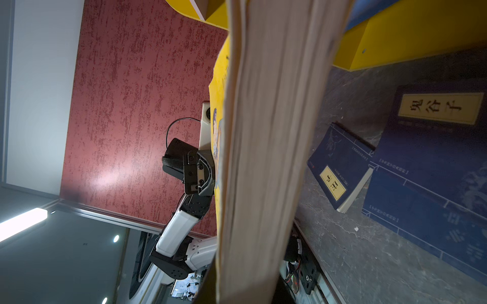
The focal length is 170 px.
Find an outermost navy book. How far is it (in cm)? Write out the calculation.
Location: (427, 196)
Opposite edges: (424, 84), (424, 249)
Size in pixels = 249 − 84 = 165 px
Real size ≈ 19.9 cm
Distance = focal length × real size ÷ size in pixels = 170 × 19.9 ÷ 165 = 20.5 cm
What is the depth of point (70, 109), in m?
0.703
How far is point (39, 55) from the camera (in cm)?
67.2
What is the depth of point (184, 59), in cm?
69.2
